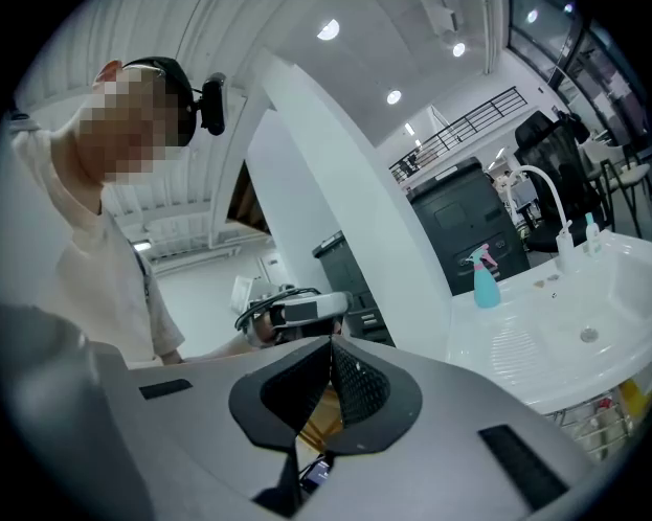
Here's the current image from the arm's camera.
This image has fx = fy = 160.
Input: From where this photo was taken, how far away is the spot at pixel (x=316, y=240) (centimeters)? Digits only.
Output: 145
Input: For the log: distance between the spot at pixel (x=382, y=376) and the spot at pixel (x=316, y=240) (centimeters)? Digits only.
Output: 141
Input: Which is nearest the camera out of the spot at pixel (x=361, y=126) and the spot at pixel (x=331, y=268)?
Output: spot at pixel (x=331, y=268)
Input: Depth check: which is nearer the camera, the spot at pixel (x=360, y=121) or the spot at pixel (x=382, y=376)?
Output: spot at pixel (x=382, y=376)
